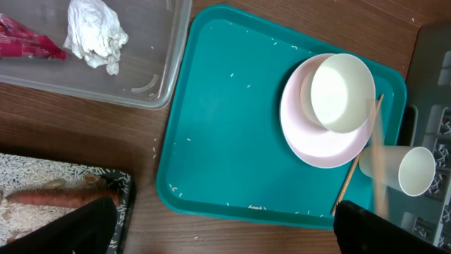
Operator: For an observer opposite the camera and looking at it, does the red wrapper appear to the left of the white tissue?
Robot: No.
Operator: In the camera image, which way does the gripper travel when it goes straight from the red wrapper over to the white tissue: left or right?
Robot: Right.
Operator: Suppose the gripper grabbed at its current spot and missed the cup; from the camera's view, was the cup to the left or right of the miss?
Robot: Right.
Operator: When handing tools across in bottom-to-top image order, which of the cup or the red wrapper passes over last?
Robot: The red wrapper.
